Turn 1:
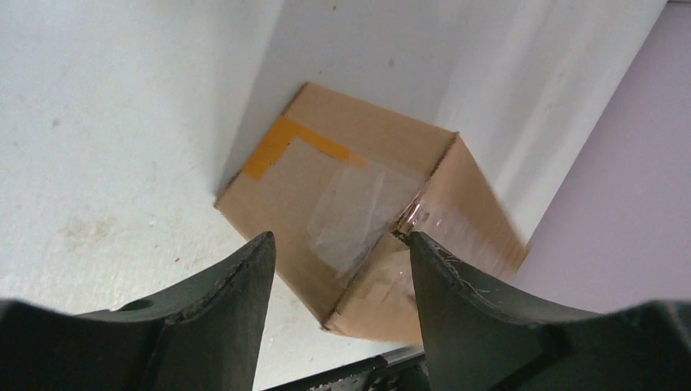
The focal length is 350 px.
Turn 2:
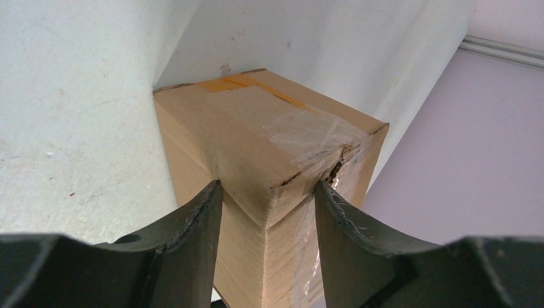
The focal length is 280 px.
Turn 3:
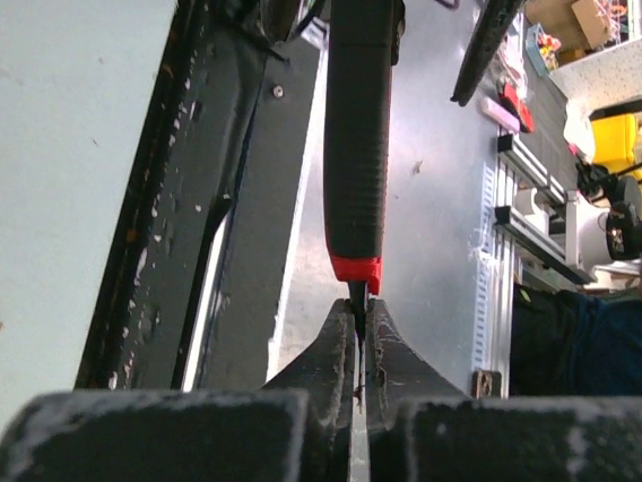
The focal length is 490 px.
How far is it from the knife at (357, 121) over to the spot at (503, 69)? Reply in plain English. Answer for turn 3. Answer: Best guess: 73.4 cm.
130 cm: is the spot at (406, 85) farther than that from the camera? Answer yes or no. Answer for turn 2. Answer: No.
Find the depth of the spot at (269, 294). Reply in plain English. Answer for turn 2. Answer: It's roughly 15.6 cm from the lens.
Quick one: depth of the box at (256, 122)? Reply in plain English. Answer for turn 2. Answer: I'd estimate 15.0 cm.
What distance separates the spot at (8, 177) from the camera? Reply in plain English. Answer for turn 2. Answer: 14.3 cm, roughly.
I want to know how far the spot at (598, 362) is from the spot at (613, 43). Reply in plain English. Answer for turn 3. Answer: approx 355.7 cm
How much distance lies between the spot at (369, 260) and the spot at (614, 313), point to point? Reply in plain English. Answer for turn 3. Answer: That's roughly 92.4 cm.
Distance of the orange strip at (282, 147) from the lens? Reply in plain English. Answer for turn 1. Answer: About 20.7 cm.
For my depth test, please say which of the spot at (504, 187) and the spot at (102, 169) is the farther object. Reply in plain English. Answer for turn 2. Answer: The spot at (504, 187).
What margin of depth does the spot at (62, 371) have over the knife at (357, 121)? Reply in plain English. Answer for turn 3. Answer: 16.3 cm behind.
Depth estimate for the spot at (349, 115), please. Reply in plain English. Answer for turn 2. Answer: The camera is 16.4 cm from the spot at (349, 115).
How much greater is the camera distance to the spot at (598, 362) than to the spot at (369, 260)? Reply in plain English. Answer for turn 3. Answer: By about 70.7 cm.
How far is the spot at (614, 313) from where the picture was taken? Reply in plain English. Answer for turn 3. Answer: Its depth is about 86.3 cm.
